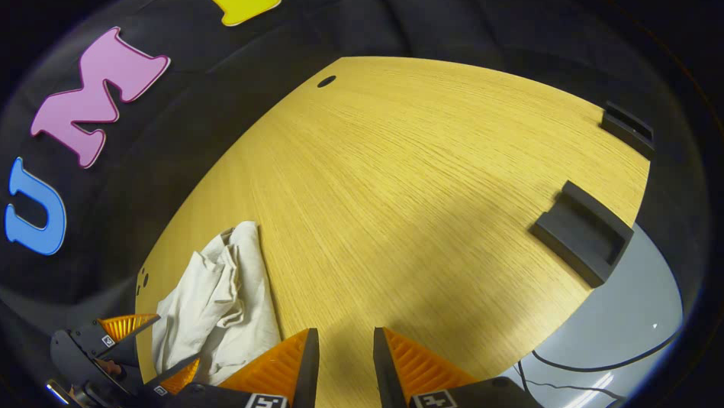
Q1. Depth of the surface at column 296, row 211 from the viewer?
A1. about 32 cm

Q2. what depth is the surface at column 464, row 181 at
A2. about 22 cm

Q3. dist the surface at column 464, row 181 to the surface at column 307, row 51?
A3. about 68 cm

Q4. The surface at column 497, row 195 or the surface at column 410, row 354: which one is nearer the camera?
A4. the surface at column 410, row 354

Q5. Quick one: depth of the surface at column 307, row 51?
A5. about 60 cm

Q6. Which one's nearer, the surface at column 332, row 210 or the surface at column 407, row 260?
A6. the surface at column 407, row 260

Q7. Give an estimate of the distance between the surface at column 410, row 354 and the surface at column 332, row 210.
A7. about 21 cm

